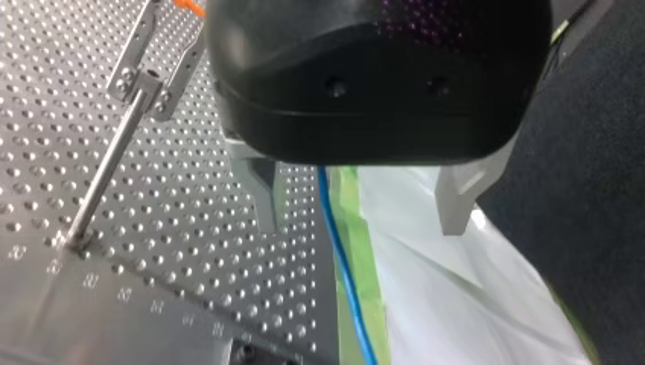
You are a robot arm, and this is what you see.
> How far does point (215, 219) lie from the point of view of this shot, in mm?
Roughly 365 millimetres
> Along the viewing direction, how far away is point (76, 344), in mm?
Roughly 234 millimetres
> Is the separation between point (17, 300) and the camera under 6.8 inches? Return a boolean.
False
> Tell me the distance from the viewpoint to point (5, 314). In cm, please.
Roughly 22.5 centimetres
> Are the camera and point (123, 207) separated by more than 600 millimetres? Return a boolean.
False
